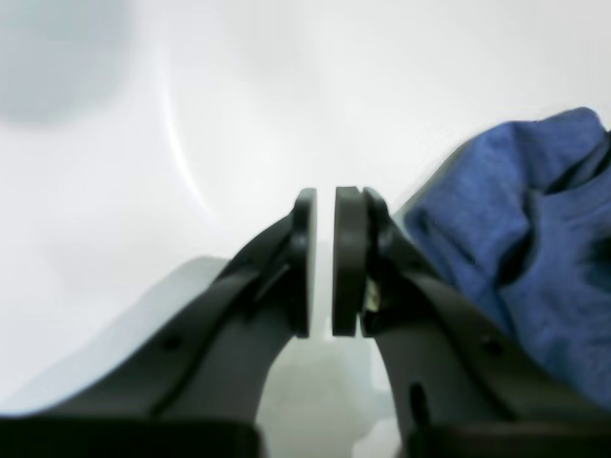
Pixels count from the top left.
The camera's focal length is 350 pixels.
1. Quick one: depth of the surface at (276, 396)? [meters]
0.179 meters
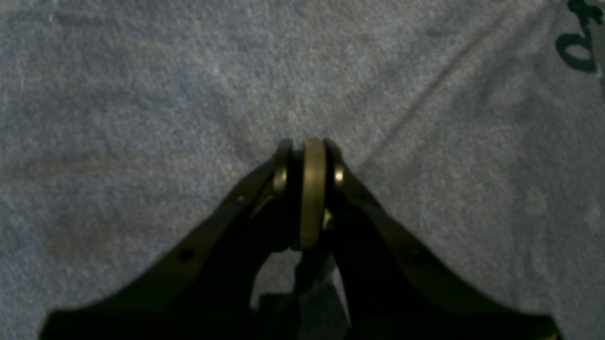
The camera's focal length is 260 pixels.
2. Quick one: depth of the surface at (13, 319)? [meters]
0.117 meters
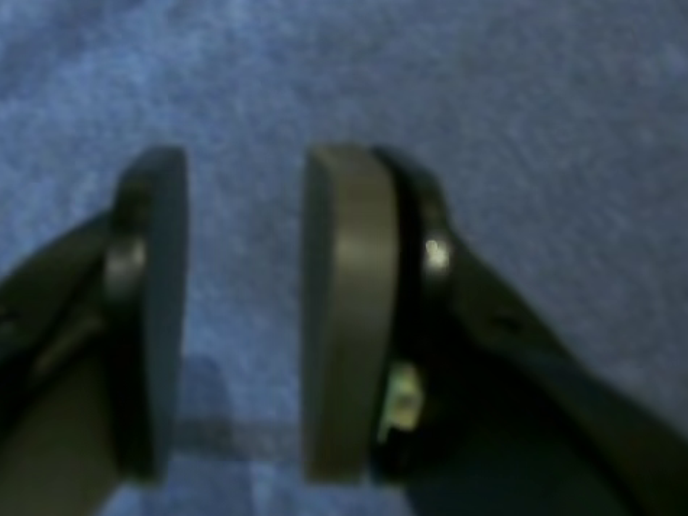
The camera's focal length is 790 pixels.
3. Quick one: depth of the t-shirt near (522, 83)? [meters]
0.218 meters
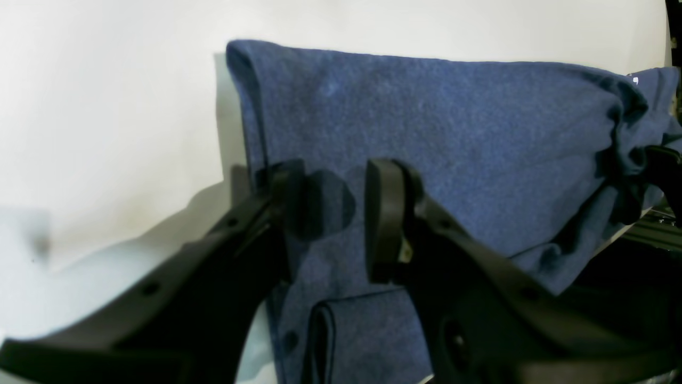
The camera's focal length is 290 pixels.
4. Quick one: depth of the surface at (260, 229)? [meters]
0.085 meters
